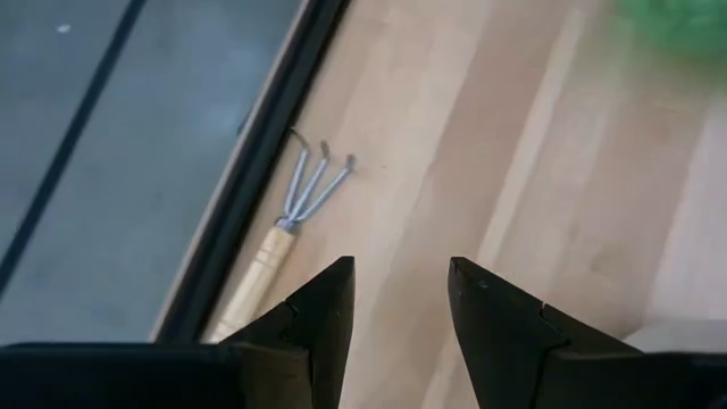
**Question:** Is the gripper more to the left than the thin wooden-handled rake is?
**Answer:** No.

**Question:** tcp to the thin wooden-handled rake along the approach axis, how far
[cm] Leave out the unit.
**Answer:** 9.6

